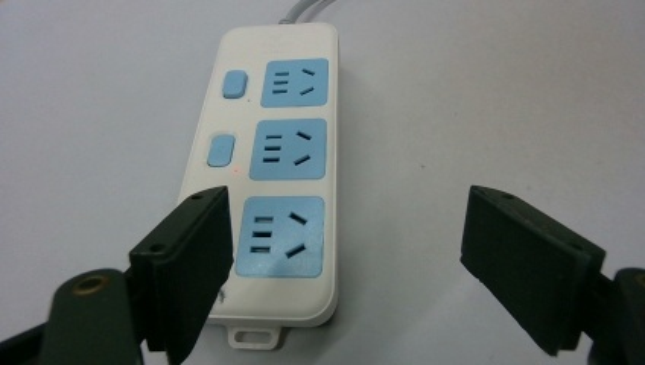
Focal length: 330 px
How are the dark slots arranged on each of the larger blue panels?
Three parallel slots beside two slanted ones
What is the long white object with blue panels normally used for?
It is used to supply electricity to several plugged-in devices at once.
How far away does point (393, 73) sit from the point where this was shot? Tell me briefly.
Looks like 21.3 cm.
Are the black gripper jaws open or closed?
Open, spread apart
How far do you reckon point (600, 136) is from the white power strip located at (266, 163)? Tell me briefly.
About 18.3 cm apart.
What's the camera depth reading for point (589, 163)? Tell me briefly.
About 17.4 cm from the camera.
